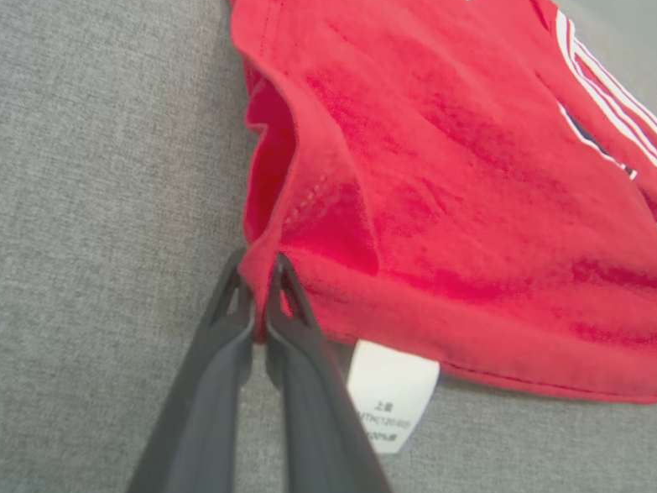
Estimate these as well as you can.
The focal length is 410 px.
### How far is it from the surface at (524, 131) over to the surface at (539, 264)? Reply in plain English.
roughly 0.054 m

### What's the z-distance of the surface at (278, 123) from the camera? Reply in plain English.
0.134 m, roughly.

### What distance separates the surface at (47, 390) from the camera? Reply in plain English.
The camera is 0.095 m from the surface at (47, 390).

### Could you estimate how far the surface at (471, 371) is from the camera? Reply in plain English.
That's 0.159 m.

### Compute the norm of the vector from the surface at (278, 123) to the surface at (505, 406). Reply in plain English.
It comes to 0.135 m.

